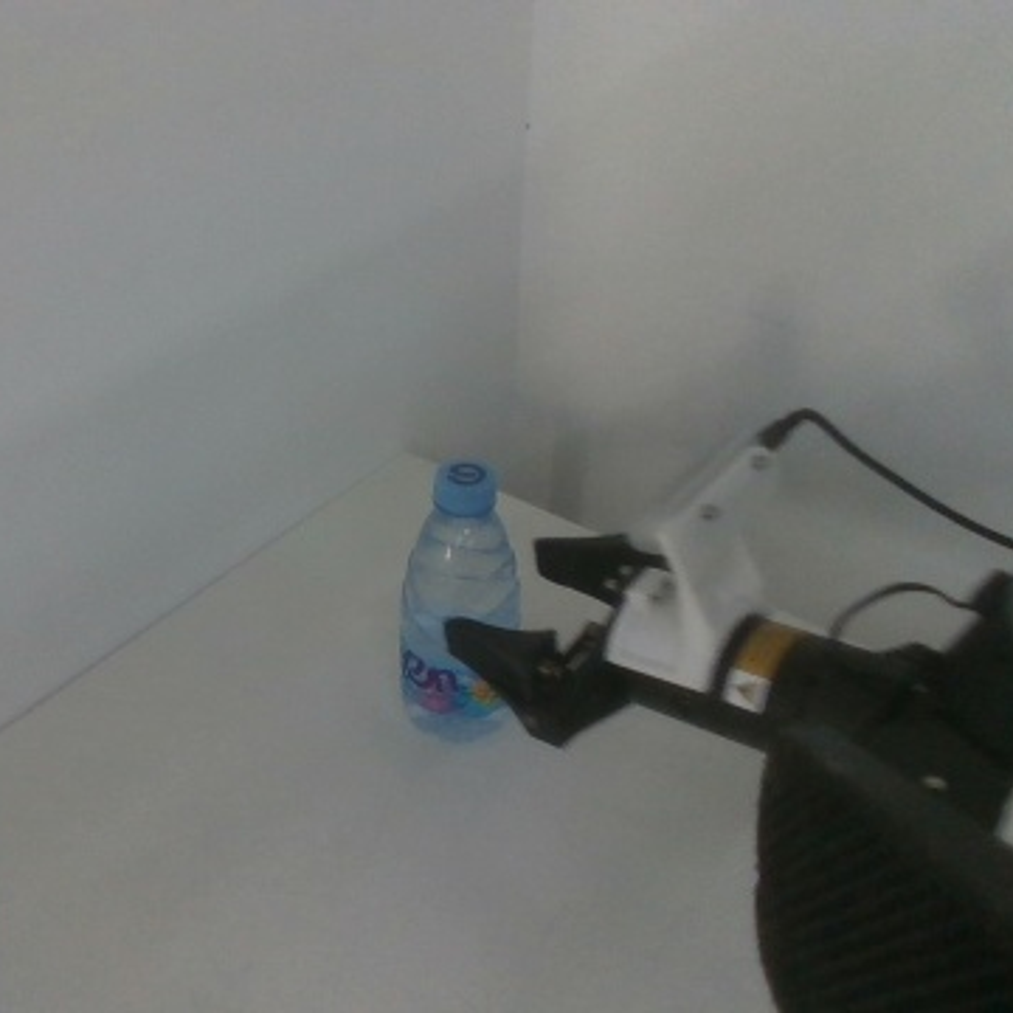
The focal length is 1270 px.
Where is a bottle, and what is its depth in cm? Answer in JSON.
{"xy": [457, 609], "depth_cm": 65.7}
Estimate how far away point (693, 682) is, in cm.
55.4
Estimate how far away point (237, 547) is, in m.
0.875
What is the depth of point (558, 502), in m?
1.075
